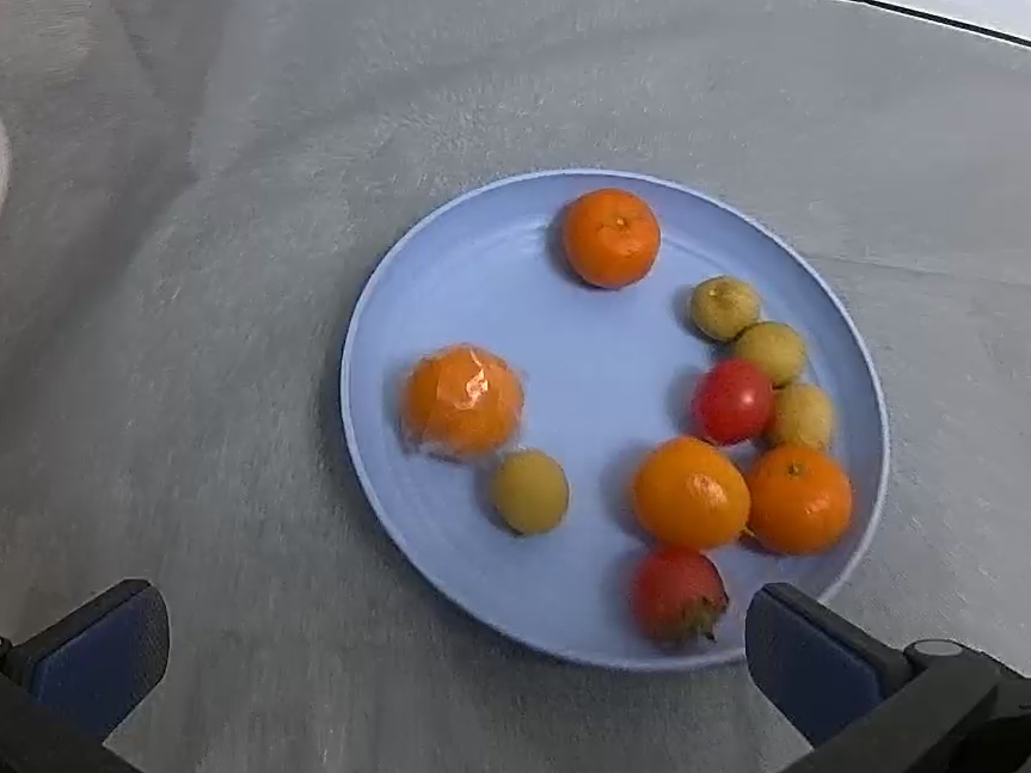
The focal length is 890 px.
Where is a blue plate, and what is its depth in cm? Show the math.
Position in the image: (611, 367)
Edge pixels: (362, 294), (867, 546)
Apparent span = √((867 - 362)² + (546 - 294)²) = 564 px
Actual span ≈ 19.6 cm
Depth = focal length · actual span / apparent span = 890 · 19.6 / 564 = 30.9 cm
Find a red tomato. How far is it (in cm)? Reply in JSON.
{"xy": [730, 410], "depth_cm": 30.1}
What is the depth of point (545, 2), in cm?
44.6
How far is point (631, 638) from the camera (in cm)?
27.1
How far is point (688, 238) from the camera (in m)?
0.35
